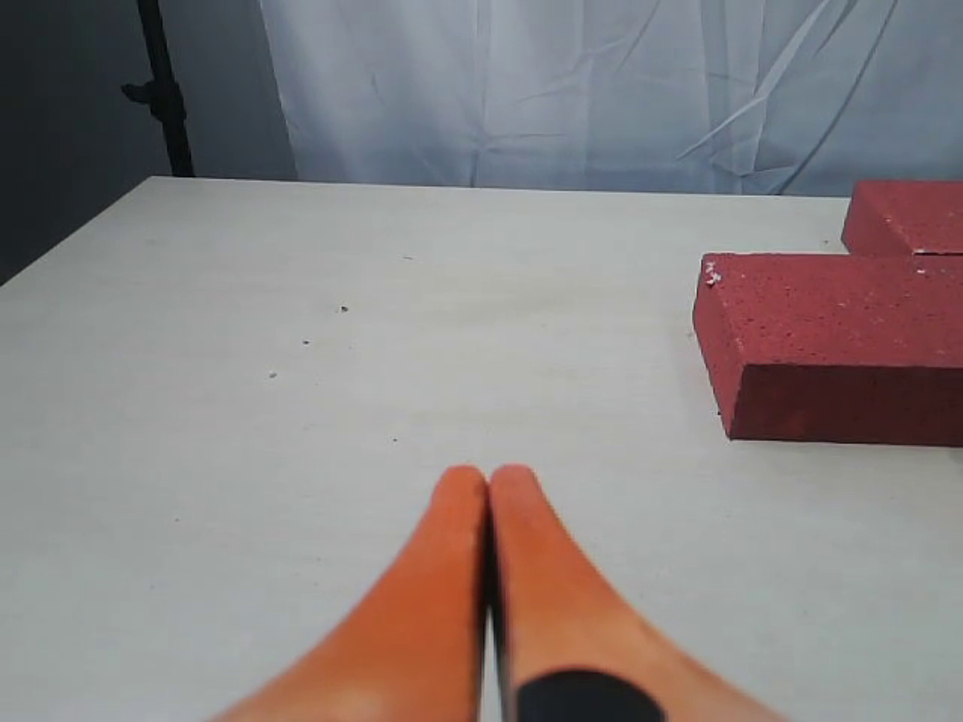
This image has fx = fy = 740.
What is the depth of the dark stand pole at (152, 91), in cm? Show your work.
True size ≈ 4.7 cm
Edges: (129, 97), (177, 85)
Size in pixels = √((177 − 129)² + (97 − 85)²) = 49 px
Distance from the camera = focal length × true size / size in pixels = 740 × 4.7 / 49 = 71.0 cm
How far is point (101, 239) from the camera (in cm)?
60.6
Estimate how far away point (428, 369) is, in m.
0.447
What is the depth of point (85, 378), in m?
0.446
